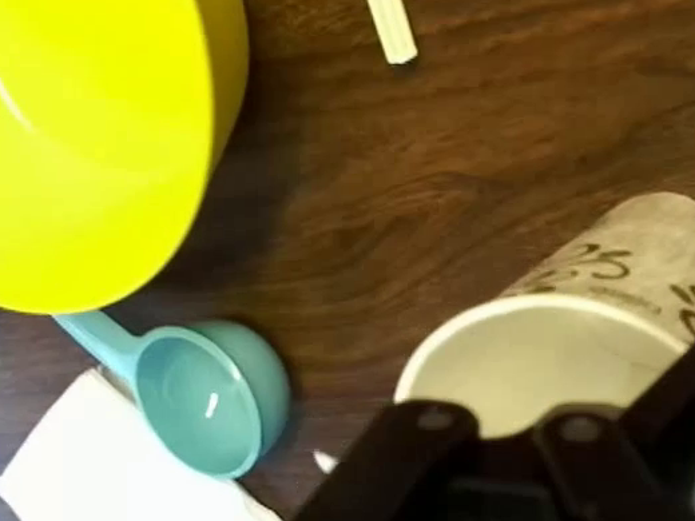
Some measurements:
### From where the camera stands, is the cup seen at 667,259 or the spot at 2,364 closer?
The nearer one is the cup seen at 667,259.

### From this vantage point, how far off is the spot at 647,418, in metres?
Somewhere near 0.127 metres.

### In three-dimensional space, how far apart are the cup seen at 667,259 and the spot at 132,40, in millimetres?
Approximately 221 millimetres.

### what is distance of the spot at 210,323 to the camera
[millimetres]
The camera is 389 millimetres from the spot at 210,323.

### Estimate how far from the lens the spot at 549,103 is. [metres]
It's about 0.307 metres away.

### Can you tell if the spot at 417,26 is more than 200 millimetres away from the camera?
yep

